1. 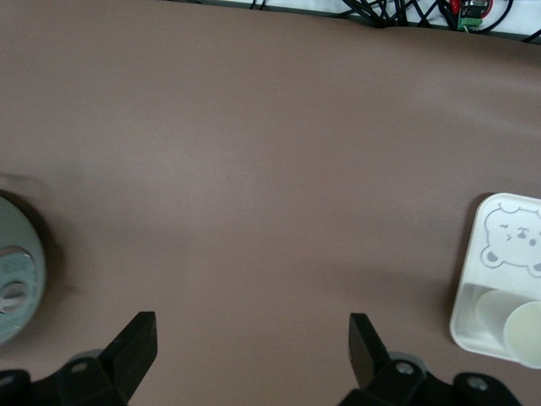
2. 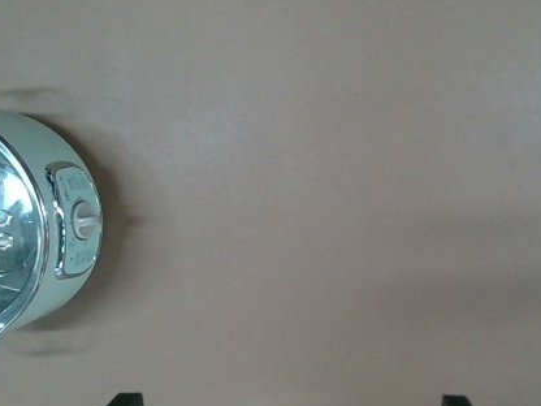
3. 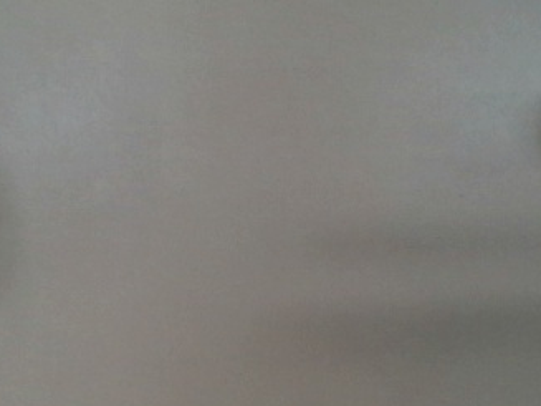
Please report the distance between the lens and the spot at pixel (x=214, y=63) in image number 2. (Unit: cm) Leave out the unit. 60.6
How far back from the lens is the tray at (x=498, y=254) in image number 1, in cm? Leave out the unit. 44.5
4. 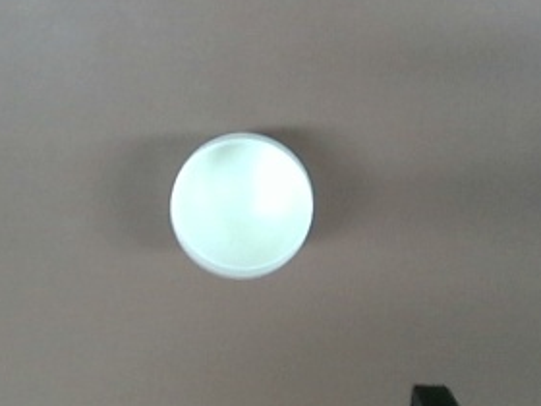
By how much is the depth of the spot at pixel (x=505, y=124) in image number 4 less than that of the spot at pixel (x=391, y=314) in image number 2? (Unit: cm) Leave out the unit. 11.7
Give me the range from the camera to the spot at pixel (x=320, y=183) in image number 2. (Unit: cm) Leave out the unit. 60.1
